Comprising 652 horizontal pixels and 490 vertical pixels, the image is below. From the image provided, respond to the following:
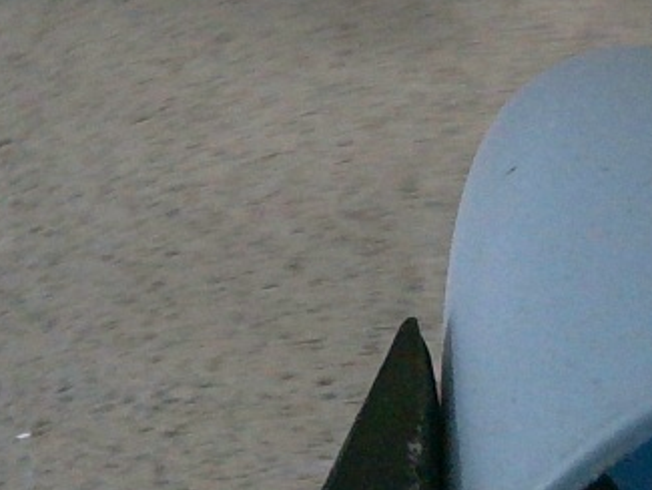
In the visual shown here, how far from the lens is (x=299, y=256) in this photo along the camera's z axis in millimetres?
276

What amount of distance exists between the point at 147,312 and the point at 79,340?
2.5 cm

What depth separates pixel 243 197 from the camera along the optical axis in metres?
0.277

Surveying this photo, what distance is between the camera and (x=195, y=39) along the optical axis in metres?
0.278

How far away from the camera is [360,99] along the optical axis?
27.4 centimetres

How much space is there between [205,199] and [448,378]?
0.201 m

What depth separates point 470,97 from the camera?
0.271m

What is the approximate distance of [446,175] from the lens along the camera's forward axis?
0.893ft

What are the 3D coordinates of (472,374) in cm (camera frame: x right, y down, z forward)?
(1.5, 1.3, 8.1)

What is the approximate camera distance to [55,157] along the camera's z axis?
281 mm

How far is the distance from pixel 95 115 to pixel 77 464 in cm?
12.0

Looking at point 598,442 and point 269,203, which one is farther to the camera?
point 269,203

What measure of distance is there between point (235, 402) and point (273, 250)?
2.10 inches

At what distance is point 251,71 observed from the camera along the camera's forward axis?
277mm

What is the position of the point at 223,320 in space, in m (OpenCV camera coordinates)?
(-0.035, 0.025, 0.278)

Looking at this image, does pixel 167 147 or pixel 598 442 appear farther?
pixel 167 147

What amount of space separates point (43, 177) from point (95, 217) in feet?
0.077

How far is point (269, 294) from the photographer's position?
10.91 inches

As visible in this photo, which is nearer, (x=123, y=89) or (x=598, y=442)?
(x=598, y=442)

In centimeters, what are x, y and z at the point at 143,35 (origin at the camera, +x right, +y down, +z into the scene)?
(-6.4, -7.4, 27.9)

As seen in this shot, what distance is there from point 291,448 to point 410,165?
0.341ft
